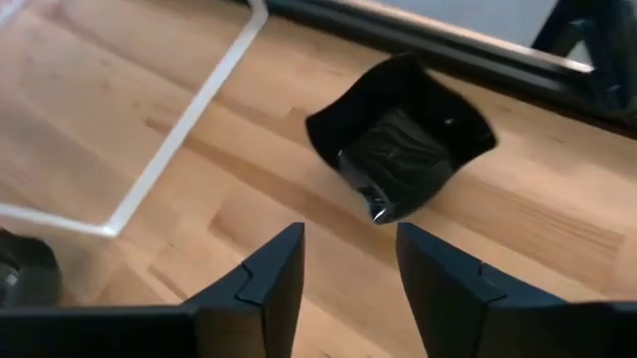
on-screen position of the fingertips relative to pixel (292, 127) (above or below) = below
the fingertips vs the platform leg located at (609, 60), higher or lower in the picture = lower
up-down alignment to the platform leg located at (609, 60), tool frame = 2.2in up
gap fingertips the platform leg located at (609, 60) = 7.6in
